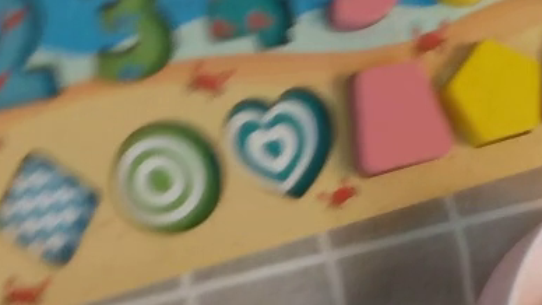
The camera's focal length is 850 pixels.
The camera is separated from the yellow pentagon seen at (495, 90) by two hundred eighty-five millimetres.
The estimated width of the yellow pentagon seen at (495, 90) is thirty-three millimetres.
